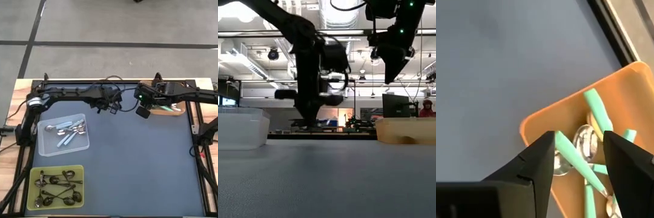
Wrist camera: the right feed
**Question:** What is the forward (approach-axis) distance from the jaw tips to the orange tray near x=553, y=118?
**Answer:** 15.5 cm

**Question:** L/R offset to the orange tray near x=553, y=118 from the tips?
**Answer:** 2.6 cm to the left

